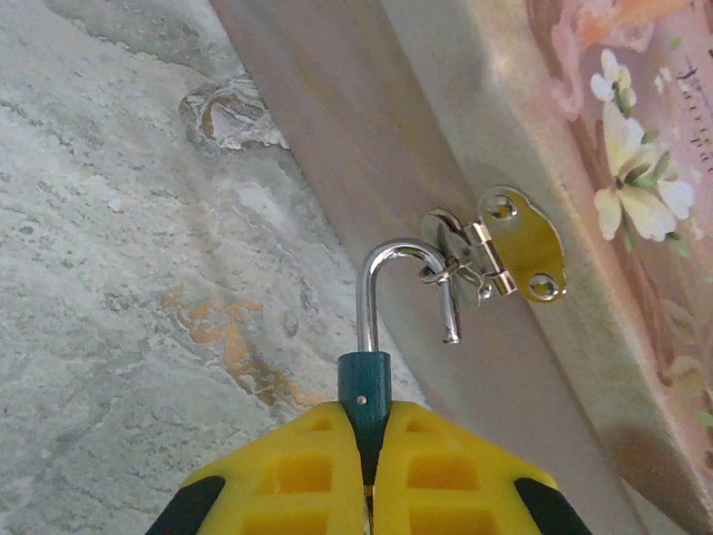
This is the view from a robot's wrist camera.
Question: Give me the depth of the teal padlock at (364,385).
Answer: Around 3.3 in.

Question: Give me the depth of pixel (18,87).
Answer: It's roughly 4.4 in from the lens.

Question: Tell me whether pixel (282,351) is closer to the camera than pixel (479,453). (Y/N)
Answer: N

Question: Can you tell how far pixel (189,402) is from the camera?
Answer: Looks like 4.7 in.

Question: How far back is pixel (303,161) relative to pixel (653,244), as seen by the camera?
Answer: 2.4 in, approximately.

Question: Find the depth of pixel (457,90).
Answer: I'd say 2.9 in.

